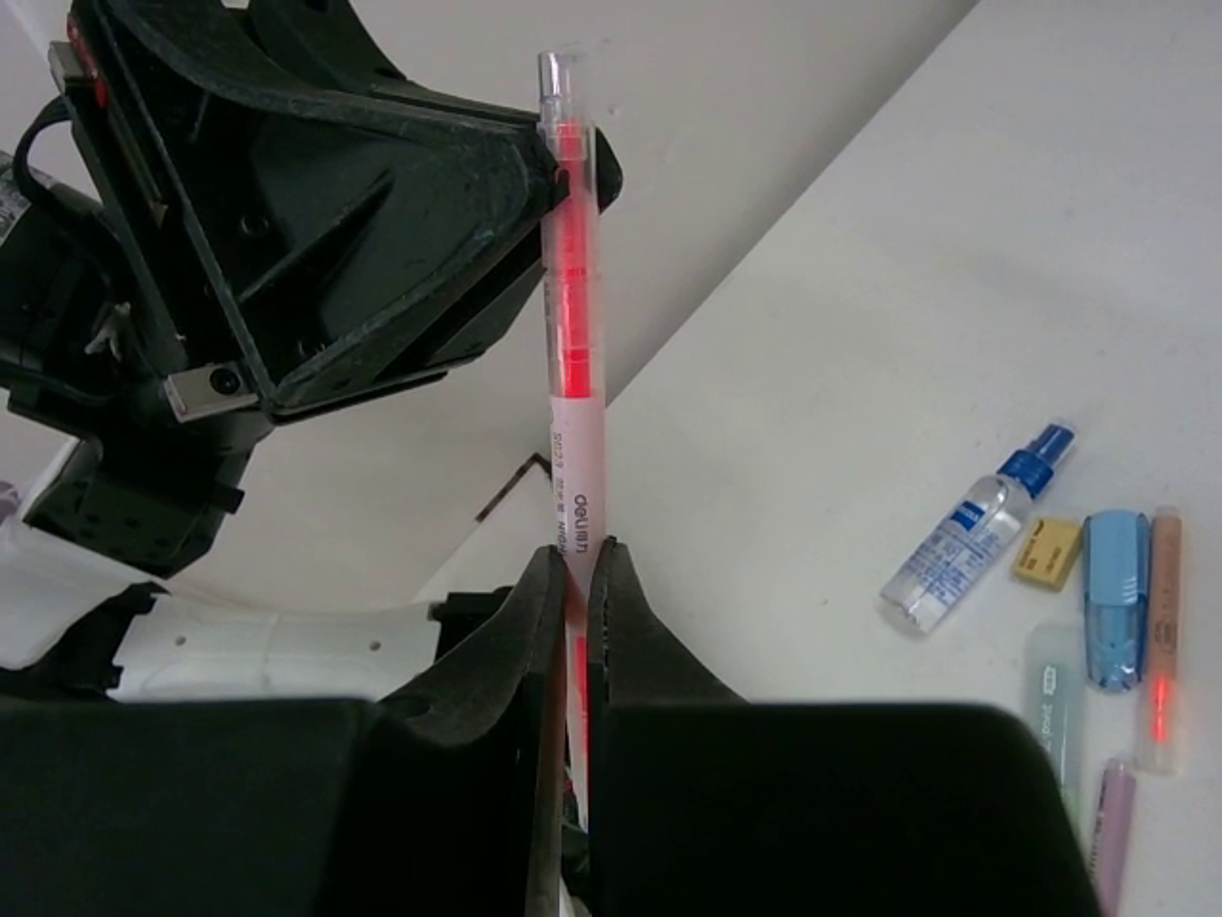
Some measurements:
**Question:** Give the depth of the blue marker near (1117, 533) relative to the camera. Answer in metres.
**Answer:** around 0.349 m

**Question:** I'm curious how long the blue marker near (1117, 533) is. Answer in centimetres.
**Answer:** around 8.4 cm

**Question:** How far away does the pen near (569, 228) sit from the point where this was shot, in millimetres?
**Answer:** around 123 mm

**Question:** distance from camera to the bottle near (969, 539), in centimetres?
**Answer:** around 38.1 cm

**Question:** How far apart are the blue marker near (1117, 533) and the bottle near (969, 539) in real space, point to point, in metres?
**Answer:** around 0.064 m

